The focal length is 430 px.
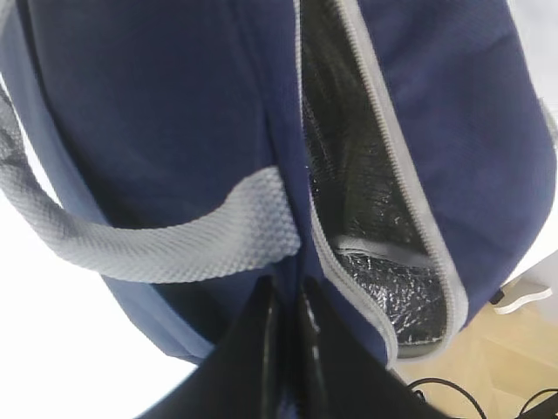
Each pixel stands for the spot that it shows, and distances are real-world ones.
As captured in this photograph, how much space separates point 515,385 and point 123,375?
1.515 meters

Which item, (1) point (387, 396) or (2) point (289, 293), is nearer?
(1) point (387, 396)

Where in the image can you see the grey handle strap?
(175, 240)

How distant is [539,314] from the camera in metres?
1.459

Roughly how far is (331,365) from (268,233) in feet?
0.118

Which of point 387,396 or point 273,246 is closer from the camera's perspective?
point 387,396

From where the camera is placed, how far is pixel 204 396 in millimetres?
66

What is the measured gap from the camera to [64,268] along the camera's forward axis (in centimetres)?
27.9

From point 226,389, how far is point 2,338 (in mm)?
262

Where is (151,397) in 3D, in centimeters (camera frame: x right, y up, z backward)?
(-8.8, -14.0, -30.0)

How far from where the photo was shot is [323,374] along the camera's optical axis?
7.3cm

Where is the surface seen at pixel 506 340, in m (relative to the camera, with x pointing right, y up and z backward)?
(0.741, -0.474, -1.413)

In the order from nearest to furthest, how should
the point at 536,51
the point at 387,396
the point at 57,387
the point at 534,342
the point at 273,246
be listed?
the point at 387,396, the point at 273,246, the point at 57,387, the point at 536,51, the point at 534,342

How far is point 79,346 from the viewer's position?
0.926 ft

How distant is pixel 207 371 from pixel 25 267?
0.806ft

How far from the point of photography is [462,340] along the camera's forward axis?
4.425 feet

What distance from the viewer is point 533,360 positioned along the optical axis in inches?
56.90

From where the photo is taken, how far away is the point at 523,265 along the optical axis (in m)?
0.421
